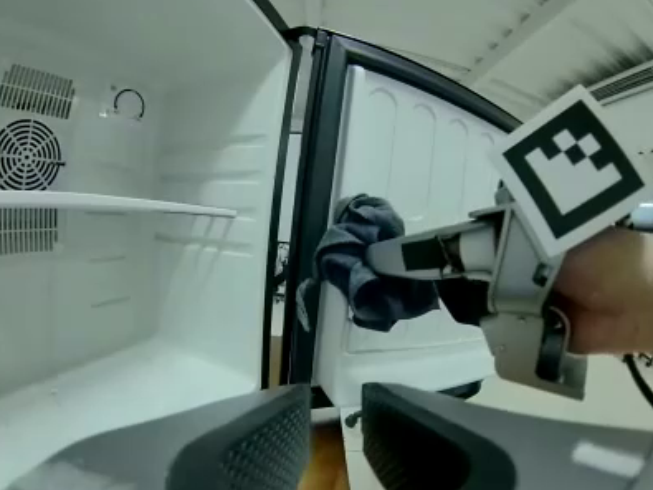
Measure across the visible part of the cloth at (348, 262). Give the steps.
Real size: about 10.3 cm
Endpoints: (331, 225), (379, 331)
Apparent size = sqrt((379 - 331)^2 + (331 - 225)^2) = 116 px
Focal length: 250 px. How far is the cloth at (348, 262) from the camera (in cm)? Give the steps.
Depth = focal length * real size / apparent size = 250 * 10.3 / 116 = 22.2 cm
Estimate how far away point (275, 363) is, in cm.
30.2
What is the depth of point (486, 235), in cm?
12.8
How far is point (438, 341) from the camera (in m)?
0.353
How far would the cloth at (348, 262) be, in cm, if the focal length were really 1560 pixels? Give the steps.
Depth = focal length * real size / apparent size = 1560 * 10.3 / 116 = 138.5 cm
